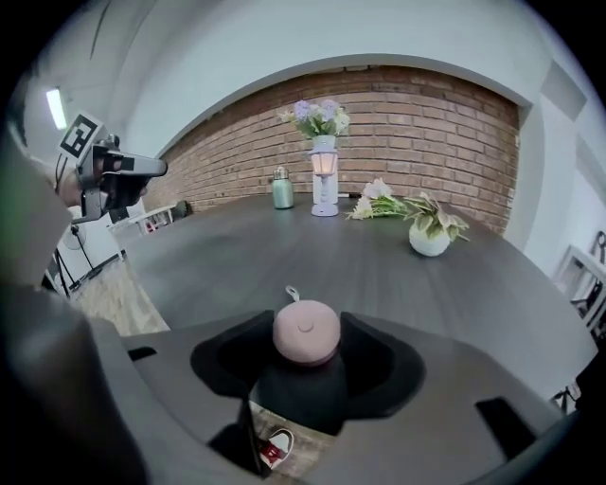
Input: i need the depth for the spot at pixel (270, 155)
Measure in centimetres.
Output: 78
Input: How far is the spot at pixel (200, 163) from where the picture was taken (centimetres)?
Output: 100
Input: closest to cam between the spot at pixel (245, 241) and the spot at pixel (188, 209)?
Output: spot at pixel (245, 241)
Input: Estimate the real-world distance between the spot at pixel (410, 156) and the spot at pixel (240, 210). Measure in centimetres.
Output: 79
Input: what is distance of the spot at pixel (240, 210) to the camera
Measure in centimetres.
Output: 52
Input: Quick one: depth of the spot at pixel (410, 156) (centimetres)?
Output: 52
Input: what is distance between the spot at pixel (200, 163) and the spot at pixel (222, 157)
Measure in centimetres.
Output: 34
